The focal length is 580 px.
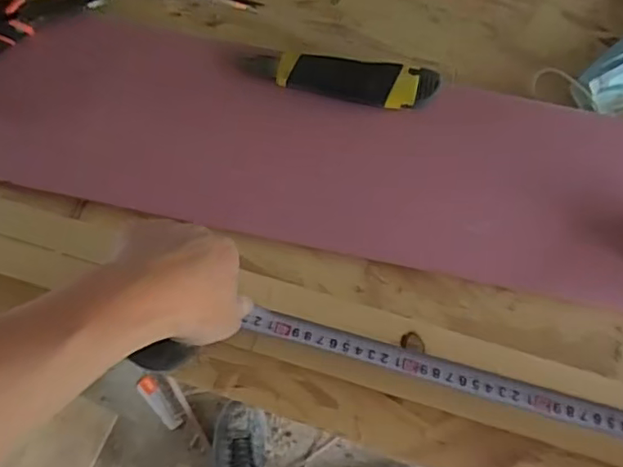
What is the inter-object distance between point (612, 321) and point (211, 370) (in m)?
0.327

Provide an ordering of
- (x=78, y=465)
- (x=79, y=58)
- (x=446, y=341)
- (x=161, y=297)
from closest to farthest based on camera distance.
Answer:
(x=161, y=297), (x=446, y=341), (x=79, y=58), (x=78, y=465)

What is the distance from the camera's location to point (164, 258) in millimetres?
340

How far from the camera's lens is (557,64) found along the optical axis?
53.6 cm

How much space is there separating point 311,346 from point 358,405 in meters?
0.061

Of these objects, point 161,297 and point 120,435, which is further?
point 120,435

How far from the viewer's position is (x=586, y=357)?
1.522 feet

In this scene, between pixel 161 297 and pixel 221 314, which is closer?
pixel 161 297

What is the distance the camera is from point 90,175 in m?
0.550

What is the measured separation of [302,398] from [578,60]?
0.392m

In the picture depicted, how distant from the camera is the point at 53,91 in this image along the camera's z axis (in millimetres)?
525

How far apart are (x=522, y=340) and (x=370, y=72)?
25.8 cm

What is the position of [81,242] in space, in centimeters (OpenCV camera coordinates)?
(-18.6, 0.8, 46.8)

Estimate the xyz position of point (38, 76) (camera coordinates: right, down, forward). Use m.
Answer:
(-0.244, -0.141, 0.518)

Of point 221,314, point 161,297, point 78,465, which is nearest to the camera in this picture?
point 161,297

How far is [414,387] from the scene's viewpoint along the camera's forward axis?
0.450 metres

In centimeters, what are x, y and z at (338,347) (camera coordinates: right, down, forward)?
(2.0, 8.7, 44.0)

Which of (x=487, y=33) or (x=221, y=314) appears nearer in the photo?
(x=221, y=314)

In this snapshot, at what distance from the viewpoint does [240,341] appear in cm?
43.9

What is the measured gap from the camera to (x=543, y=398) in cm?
42.9

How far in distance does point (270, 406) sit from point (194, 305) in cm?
15.3

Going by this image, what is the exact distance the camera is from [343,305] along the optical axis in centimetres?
46.5

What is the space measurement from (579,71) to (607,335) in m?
0.237
